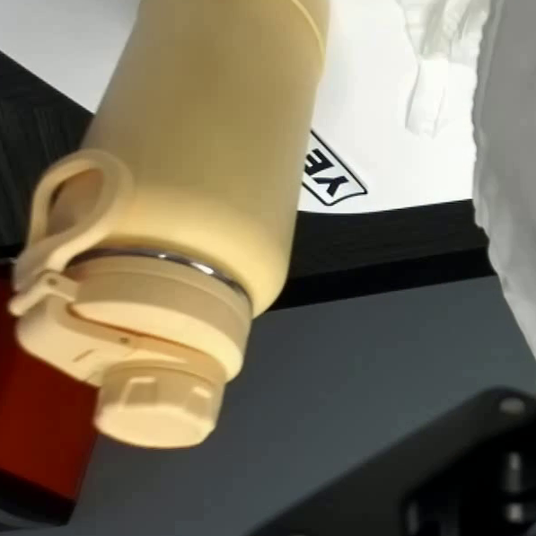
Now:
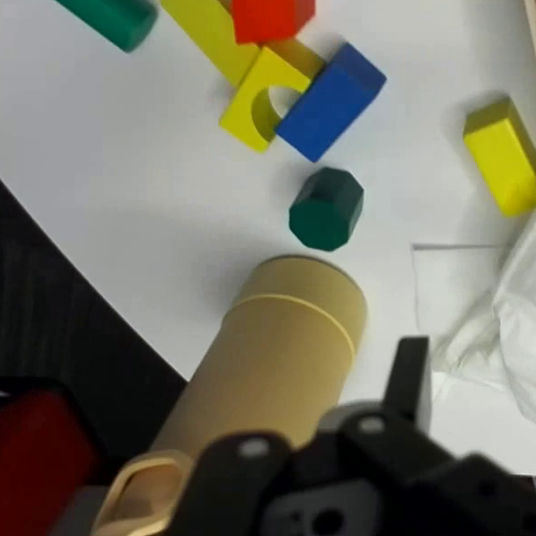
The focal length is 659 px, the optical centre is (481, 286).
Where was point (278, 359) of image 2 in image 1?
[214, 35]
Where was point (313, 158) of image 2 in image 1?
out of view
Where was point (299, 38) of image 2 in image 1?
out of view
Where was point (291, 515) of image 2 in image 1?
on the gripper
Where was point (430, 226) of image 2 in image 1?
out of view
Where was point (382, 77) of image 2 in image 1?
out of view
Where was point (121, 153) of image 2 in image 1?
out of view
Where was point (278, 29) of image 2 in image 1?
out of view
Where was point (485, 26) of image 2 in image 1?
out of view
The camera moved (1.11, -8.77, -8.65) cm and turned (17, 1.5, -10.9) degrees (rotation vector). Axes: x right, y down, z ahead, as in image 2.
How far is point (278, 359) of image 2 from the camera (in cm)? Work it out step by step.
In image 1: (214, 35)
Lens distortion: small
Without the rotation = (214, 35) rotated by (-17, -1.5, 10.9) degrees = (246, 196)
Disparity in y = 196 - 359 = -163 px
Pixels from centre = 196 - 286 = -90 px
Depth = (focal length · move down - pixels from centre · move ahead) / disparity = (659 · (-8.77) - (-90) · (-8.65)) / (-163) = (-5779.43 - 778.5) / (-163) = -6557.93 / (-163) = 40.2 cm
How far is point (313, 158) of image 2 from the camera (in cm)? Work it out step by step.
In image 1: out of view, so can't triangulate
Estimated depth ≈ 39.3 cm
